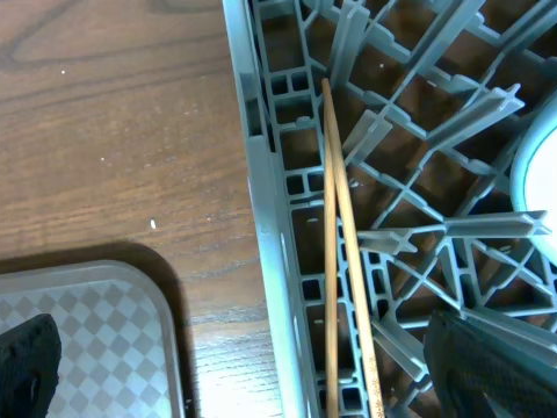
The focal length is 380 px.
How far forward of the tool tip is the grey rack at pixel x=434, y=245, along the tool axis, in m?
0.13

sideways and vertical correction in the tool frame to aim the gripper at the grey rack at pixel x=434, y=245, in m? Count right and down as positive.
(0.12, 0.04)

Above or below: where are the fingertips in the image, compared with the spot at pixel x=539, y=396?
above

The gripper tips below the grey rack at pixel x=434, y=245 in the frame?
yes

